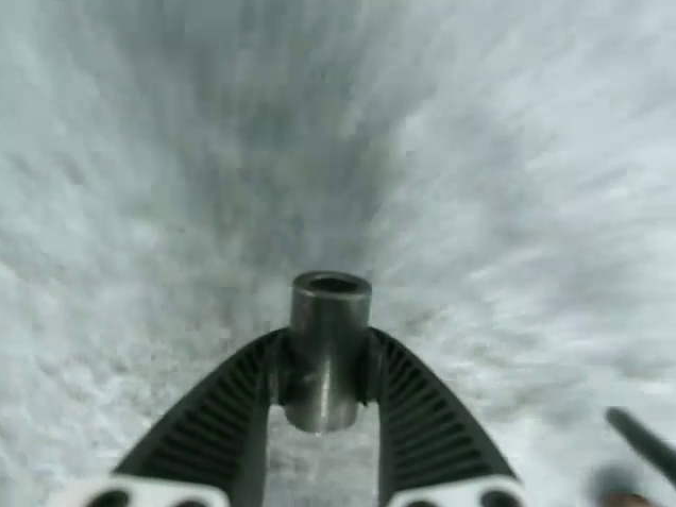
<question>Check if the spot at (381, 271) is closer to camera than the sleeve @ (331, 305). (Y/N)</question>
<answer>N</answer>
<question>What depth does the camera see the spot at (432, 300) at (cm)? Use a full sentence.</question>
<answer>The distance from the camera to the spot at (432, 300) is 15.0 cm.</answer>
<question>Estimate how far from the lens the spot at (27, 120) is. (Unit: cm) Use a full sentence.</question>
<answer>Looking through the camera, the spot at (27, 120) is about 14.6 cm away.</answer>
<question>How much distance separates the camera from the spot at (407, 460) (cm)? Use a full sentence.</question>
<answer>The camera's distance to the spot at (407, 460) comes out to 8.3 cm.</answer>
